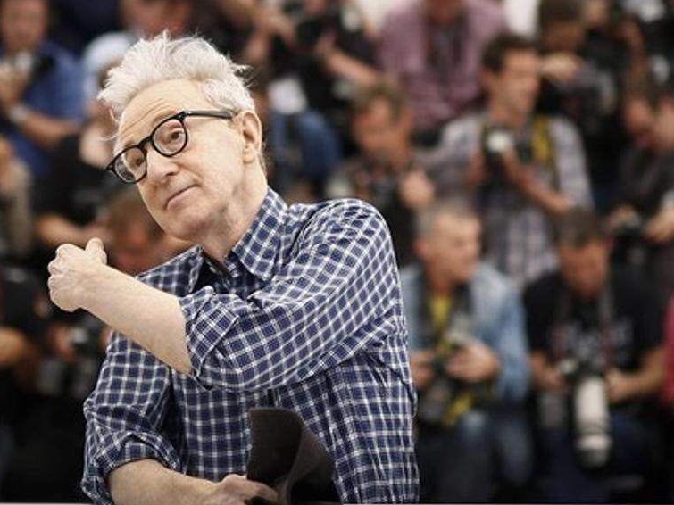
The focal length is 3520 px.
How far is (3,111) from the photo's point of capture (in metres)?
10.9

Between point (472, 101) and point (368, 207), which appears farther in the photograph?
point (472, 101)

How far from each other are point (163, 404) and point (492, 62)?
20.7 ft

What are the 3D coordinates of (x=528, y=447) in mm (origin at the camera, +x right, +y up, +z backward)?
(546, -555, -10018)

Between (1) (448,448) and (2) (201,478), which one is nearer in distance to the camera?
(2) (201,478)

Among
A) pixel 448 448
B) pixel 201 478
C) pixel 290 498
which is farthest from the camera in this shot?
pixel 448 448

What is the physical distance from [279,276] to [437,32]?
6.78m

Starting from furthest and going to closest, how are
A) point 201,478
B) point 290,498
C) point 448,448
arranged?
point 448,448 > point 201,478 > point 290,498

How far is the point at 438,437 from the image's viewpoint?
9993mm

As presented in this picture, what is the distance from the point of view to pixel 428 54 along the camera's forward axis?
11054 millimetres

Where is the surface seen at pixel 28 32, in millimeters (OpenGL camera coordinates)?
(-964, 686, -10980)

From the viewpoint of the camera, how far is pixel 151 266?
9910 millimetres

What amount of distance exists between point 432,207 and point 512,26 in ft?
3.57

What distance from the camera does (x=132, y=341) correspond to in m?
4.47

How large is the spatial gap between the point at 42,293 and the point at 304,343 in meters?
6.07

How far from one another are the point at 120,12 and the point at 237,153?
6.73 m

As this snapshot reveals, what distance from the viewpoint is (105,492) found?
4363mm

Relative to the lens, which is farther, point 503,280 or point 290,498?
point 503,280

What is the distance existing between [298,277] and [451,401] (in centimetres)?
580

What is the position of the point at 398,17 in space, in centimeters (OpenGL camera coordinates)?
(19, 74, -1112)

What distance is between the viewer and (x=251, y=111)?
4582 mm

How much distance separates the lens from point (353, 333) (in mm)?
4433

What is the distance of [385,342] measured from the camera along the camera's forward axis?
4582mm
